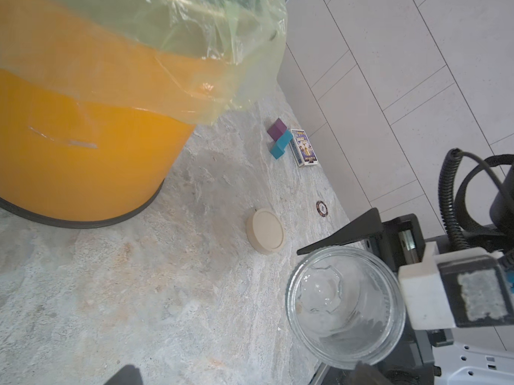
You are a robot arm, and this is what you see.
In this photo, which way should my eyes move to go from the cream lid to the yellowish liner, right or left? Answer: left
Does the cream lid miss out on being the less distant of it and the yellowish liner from the lens? Answer: yes
With view-space z negative in front of the camera, would the yellowish liner or the cream lid have a z of smaller magnitude? Answer the yellowish liner or the cream lid. Answer: the yellowish liner
If the robot clears objects from left to right in the image, which does it pick first, the yellowish liner or the cream lid? Answer: the yellowish liner
